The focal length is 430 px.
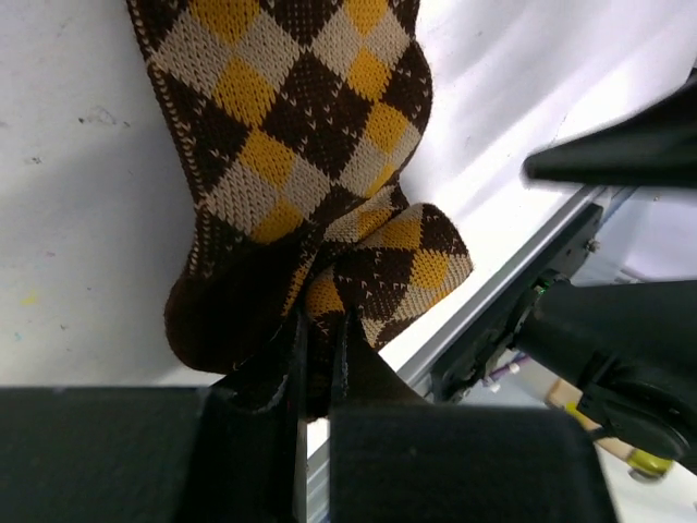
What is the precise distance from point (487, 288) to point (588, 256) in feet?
0.529

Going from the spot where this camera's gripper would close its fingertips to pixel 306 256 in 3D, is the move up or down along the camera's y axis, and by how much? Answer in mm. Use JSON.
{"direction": "up", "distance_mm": 20}

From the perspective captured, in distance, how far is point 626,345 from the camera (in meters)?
0.257

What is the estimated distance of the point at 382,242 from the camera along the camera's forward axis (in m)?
0.141

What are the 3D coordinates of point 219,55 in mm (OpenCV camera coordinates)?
(-26, -43, 87)

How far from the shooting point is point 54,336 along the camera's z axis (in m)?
0.103

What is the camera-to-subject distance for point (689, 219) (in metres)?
0.489

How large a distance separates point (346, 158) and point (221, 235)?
0.040m

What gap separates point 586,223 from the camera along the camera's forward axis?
331 millimetres

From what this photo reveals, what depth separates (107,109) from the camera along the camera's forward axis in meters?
0.087

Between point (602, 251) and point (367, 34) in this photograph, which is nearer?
point (367, 34)

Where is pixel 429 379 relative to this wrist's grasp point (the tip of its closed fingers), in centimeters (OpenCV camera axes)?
(6.2, 6.0, 13.8)

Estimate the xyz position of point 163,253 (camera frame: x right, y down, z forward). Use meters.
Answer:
(-0.048, -0.003, 0.112)

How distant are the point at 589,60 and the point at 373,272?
0.184 metres

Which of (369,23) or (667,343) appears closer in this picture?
(369,23)

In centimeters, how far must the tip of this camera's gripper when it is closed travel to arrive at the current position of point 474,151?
10.2

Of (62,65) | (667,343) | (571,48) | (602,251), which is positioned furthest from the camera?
(602,251)

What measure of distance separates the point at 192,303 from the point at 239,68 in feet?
0.178

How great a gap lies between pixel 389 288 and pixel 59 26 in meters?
0.104

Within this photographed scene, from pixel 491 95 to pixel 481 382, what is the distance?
0.282m

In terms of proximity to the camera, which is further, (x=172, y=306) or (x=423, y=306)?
(x=423, y=306)

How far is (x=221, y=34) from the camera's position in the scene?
3.39 inches

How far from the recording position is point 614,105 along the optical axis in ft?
0.916

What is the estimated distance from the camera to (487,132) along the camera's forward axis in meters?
0.190

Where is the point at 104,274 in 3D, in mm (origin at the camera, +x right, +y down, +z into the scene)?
(-60, 2, 104)

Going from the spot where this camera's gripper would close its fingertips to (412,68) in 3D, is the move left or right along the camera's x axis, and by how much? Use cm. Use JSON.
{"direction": "right", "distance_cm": 2.4}

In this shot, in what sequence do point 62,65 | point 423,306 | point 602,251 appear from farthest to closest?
point 602,251
point 423,306
point 62,65
